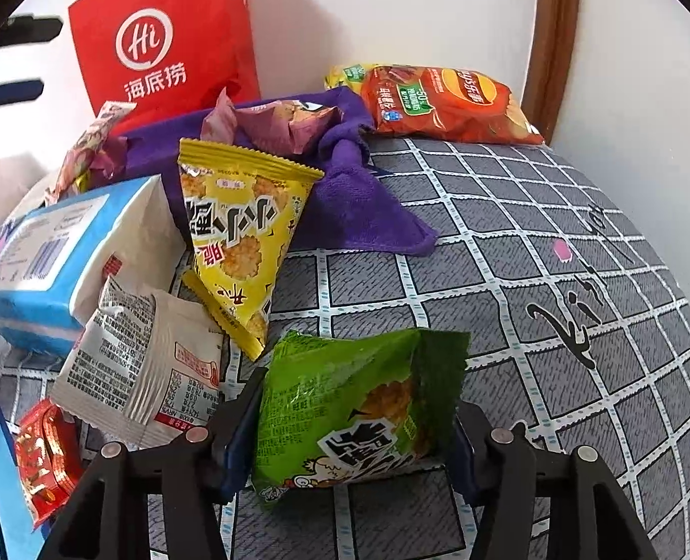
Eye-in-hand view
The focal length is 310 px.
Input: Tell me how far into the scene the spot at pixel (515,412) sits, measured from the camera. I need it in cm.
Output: About 10.3 cm
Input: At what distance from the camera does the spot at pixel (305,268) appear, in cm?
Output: About 16.4 cm
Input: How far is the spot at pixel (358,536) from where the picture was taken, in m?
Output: About 0.077 m
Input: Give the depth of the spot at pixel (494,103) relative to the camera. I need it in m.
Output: About 0.262 m
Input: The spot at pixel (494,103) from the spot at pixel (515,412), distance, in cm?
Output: About 30.5 cm
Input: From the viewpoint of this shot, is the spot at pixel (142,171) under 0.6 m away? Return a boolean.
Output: True
